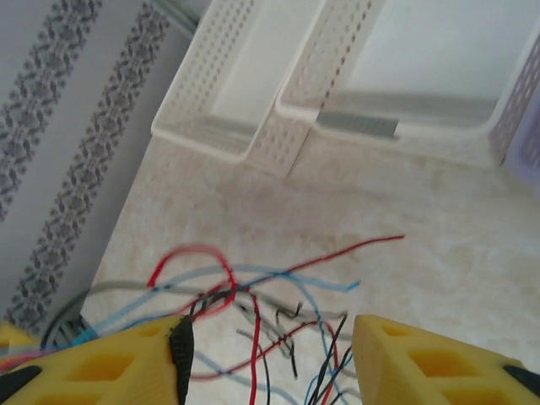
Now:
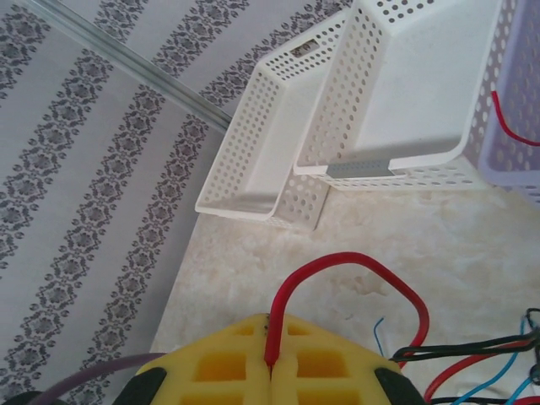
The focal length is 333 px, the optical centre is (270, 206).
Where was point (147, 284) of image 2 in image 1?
[92, 203]
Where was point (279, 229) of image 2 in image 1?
[248, 166]
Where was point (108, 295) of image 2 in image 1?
[47, 213]
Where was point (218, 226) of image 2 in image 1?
[176, 149]
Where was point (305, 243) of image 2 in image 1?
[276, 188]
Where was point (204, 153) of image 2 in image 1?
[163, 58]
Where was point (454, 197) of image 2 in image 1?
[451, 169]
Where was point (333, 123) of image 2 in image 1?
[327, 54]
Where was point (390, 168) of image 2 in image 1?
[395, 132]
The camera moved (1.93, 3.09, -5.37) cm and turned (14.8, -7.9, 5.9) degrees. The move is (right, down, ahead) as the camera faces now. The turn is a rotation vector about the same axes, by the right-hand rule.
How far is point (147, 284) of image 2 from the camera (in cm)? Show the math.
Match in image 1: (92, 203)
Lens distortion: small
Without the rotation = (92, 203) rotated by (-14.8, 7.9, -5.9) degrees = (147, 304)
Disparity in y = 304 - 284 = 20 px
Pixels from centre = 304 - 206 = 98 px
Depth = (focal length * move down - pixels from centre * move ahead) / disparity = (333 * 3.09 - 98 * (-5.37)) / 20 = (1028.97 - (-526.26)) / 20 = 1555.23 / 20 = 77.8 cm
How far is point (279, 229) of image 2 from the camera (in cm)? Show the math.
Match in image 1: (248, 166)
Lens distortion: small
Without the rotation = (248, 166) rotated by (-14.8, 7.9, -5.9) degrees = (295, 253)
Disparity in y = 253 - 229 = 24 px
Pixels from centre = 253 - 206 = 47 px
Depth = (focal length * move down - pixels from centre * move ahead) / disparity = (333 * 3.09 - 47 * (-5.37)) / 24 = (1028.97 - (-252.39)) / 24 = 1281.36 / 24 = 53.4 cm
